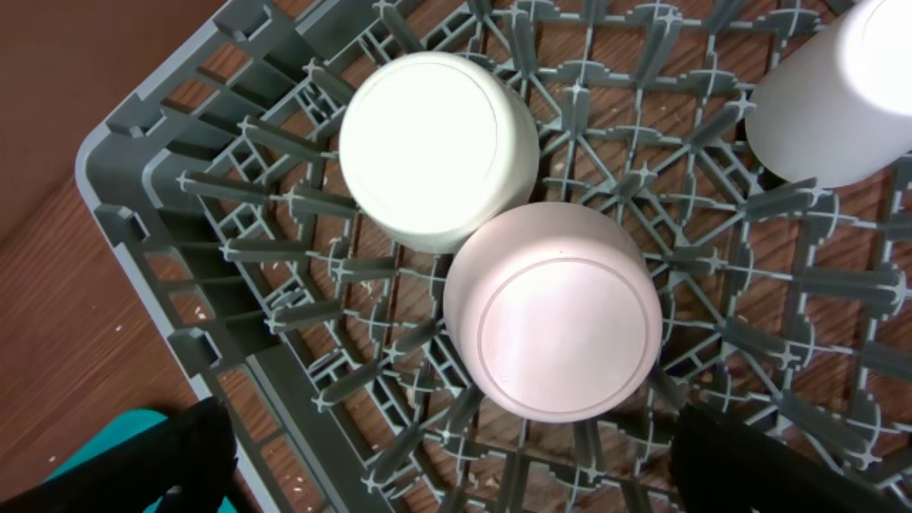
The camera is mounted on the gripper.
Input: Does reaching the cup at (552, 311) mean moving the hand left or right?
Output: right
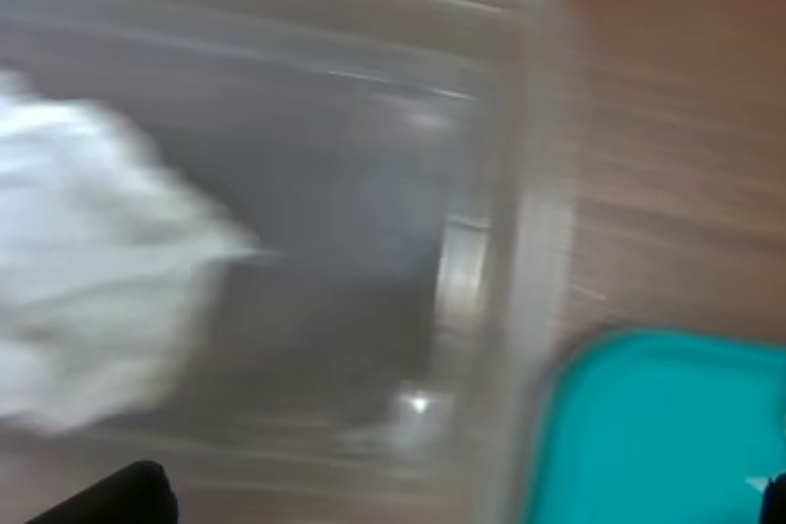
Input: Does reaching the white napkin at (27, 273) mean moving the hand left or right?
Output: left
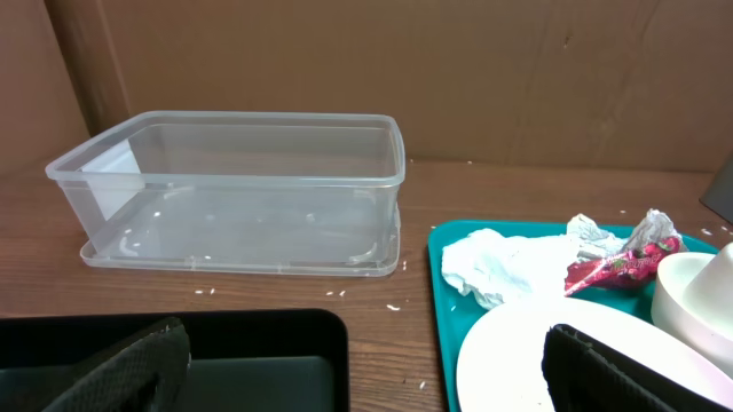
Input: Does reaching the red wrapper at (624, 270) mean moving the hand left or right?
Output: right
